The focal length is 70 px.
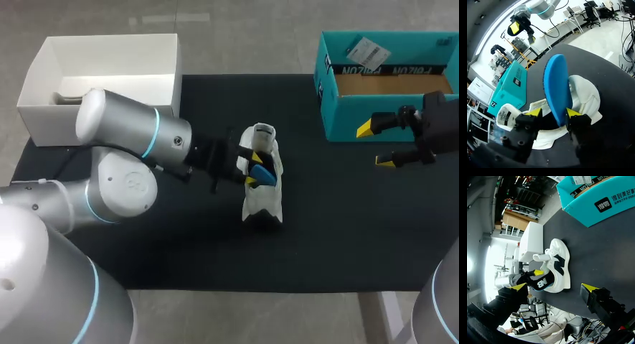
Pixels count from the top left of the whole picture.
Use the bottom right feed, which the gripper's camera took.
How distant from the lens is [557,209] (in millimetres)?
1946

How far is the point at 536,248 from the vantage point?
22.94 inches

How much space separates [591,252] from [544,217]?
298.9 centimetres

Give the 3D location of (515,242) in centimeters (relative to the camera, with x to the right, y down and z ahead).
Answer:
(-253.2, -124.8, 467.7)

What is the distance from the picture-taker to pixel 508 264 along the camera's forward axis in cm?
400.5

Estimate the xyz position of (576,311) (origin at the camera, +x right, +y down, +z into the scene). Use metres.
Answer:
(0.120, 0.253, 0.284)

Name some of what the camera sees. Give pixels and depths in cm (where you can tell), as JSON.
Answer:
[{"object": "shoe", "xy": [559, 264], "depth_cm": 34.3}, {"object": "teal shoebox", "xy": [606, 197]}]

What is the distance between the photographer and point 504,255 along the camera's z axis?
13.483ft

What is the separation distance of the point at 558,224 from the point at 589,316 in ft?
1.882

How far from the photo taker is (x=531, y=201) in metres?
3.481

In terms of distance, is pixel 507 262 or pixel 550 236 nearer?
pixel 550 236

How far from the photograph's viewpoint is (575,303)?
29.9 centimetres

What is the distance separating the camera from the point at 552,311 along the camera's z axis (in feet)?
5.185

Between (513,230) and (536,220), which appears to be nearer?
(536,220)

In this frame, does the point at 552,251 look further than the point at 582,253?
Yes

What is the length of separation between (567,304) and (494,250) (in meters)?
5.192

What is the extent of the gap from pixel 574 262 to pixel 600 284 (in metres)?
0.159

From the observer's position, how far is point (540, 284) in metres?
0.331
